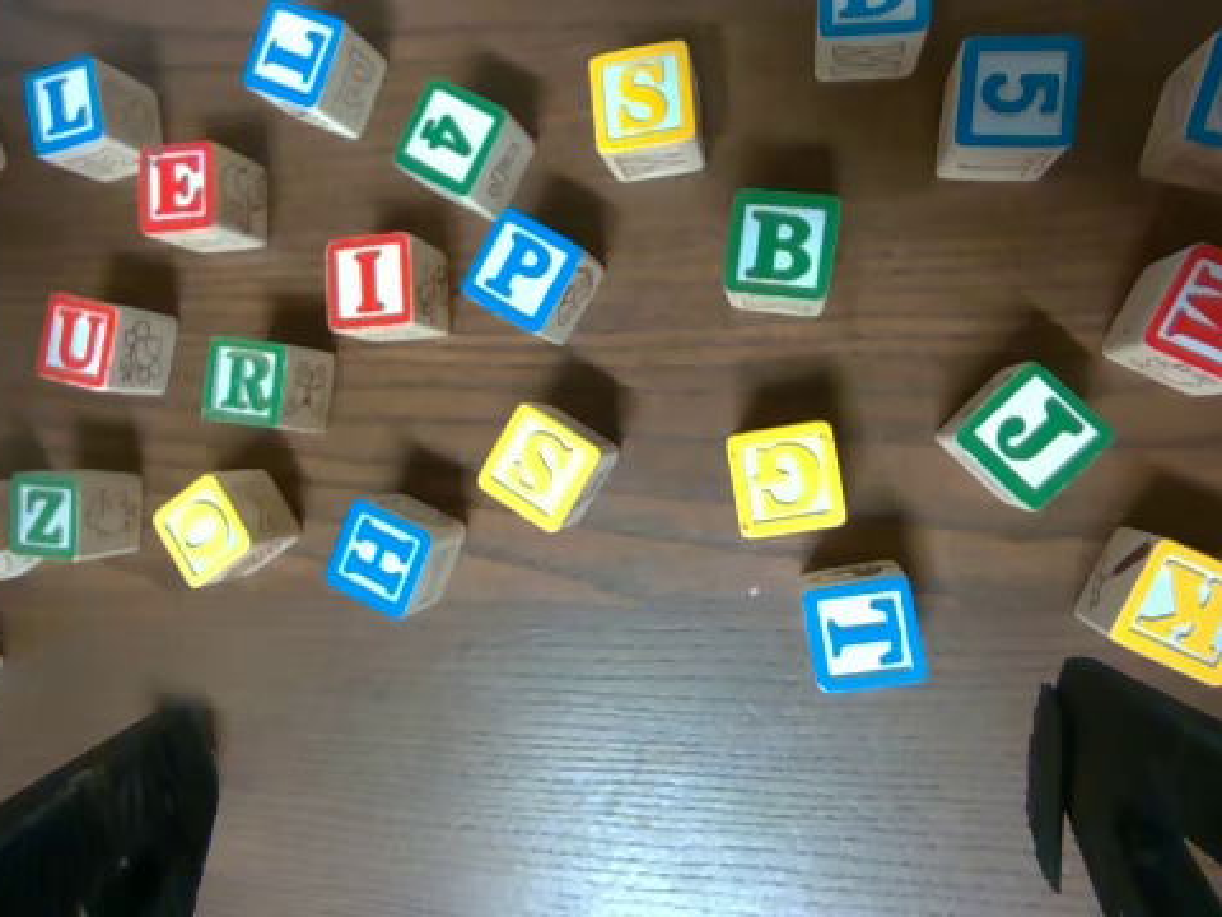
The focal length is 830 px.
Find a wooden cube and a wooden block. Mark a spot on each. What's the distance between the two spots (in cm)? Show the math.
Wooden cube: pixel (464, 154), depth ≈ 25.6 cm
Wooden block: pixel (1177, 607), depth ≈ 21.4 cm
Difference in the image plane ≈ 23.5 cm
Depth difference = 25.6 - 21.4 = 4.2 cm
Total distance = √(difference in the image plane² + depth difference²) = √(23.5² + 4.2²) = 23.9 cm
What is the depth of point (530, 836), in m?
0.29
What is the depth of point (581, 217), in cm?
27.8
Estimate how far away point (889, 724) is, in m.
0.26
